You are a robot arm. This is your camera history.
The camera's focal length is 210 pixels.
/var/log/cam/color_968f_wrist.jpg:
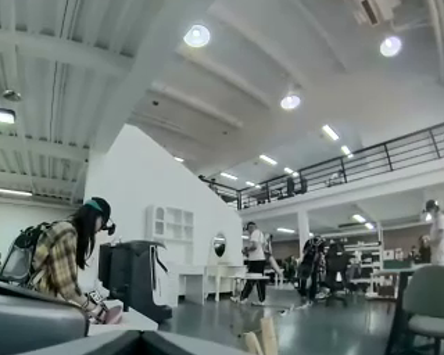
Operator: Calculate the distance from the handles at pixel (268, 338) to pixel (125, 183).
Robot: Just about 11.9 ft.
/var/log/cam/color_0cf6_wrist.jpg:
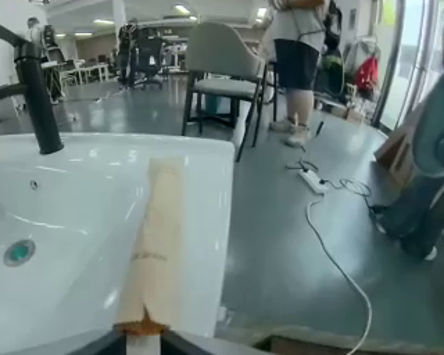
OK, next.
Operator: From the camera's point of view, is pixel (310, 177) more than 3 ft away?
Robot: Yes.
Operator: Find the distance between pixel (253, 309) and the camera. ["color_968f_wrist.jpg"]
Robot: Maybe 11.1 ft.
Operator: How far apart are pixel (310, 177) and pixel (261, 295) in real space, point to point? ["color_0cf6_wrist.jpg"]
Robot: About 3.1 ft, straight-line.
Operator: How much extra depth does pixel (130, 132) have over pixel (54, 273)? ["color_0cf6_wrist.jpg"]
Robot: Roughly 5.2 ft farther from the camera.
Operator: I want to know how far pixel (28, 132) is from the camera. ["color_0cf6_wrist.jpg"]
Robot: Depth: 5.8 ft.
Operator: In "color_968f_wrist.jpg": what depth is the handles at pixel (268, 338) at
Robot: It's 1.3 ft away.
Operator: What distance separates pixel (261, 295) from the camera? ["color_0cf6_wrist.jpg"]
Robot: It's about 2.2 ft away.
